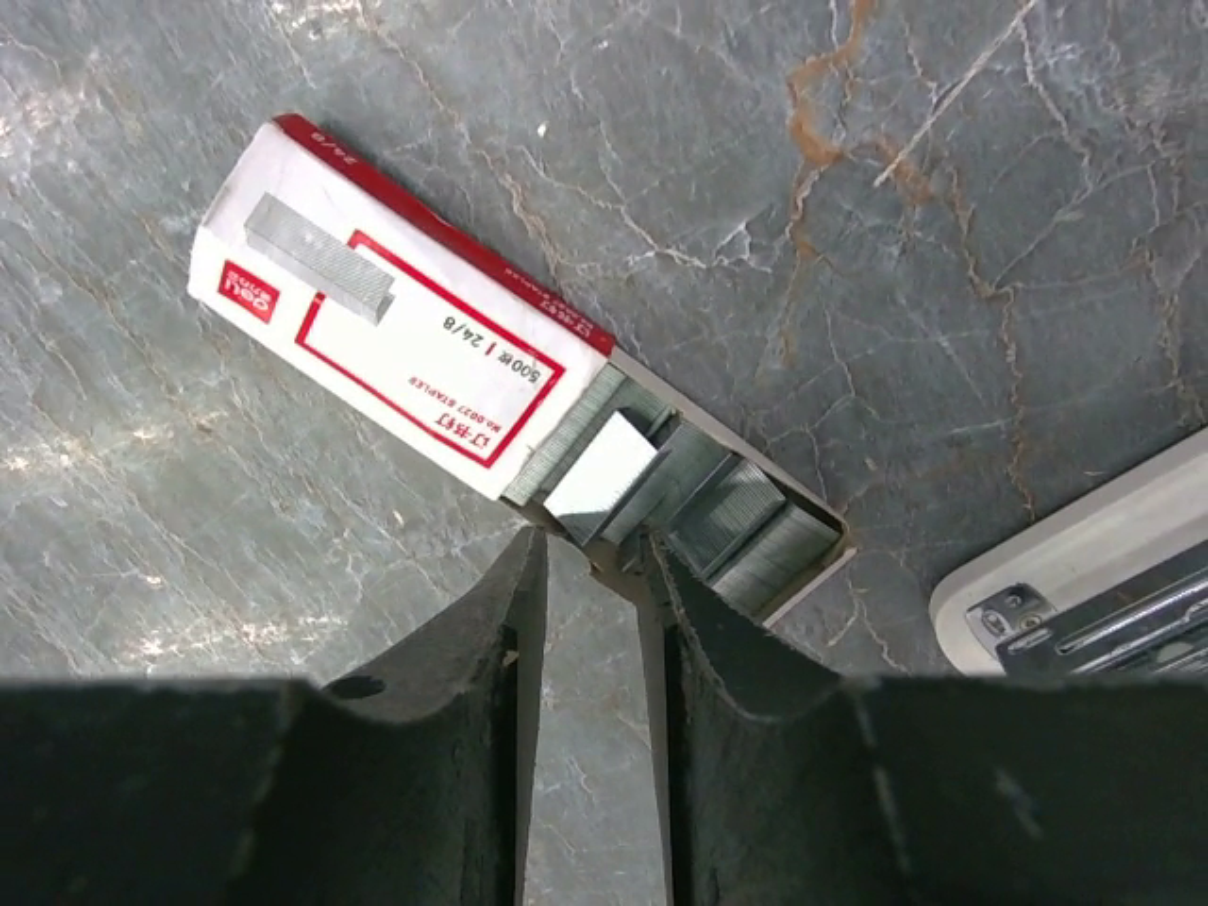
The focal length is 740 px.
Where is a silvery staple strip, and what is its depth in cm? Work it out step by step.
Position in the image: (287, 236)
Edge pixels: (252, 214), (388, 305)
Apparent size = √((388 - 252)² + (305 - 214)²) = 164 px
True size ≈ 2.8 cm
Depth = focal length × true size / apparent size = 740 × 2.8 / 164 = 12.6 cm
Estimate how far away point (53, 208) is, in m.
0.147
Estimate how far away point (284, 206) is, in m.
0.125
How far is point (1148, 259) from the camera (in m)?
0.121
